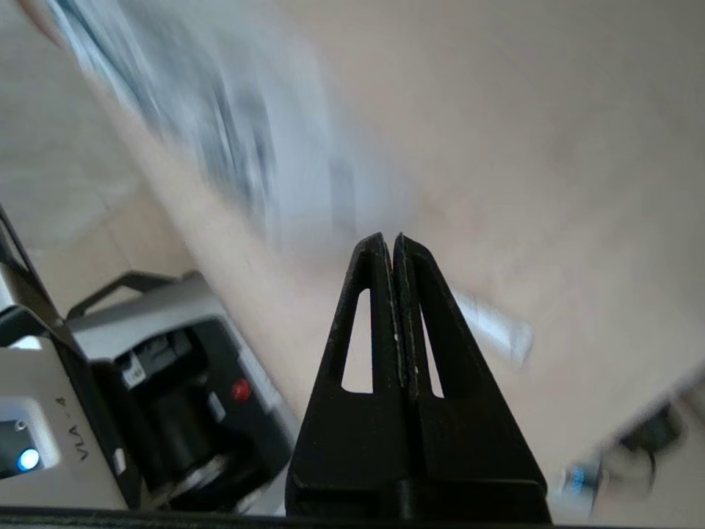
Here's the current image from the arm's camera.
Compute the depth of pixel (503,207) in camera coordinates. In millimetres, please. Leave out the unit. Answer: 256
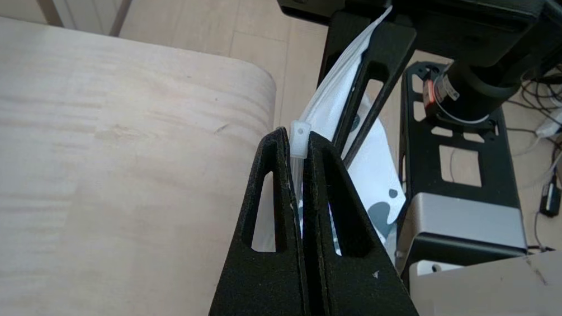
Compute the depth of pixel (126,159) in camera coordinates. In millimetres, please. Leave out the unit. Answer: 250
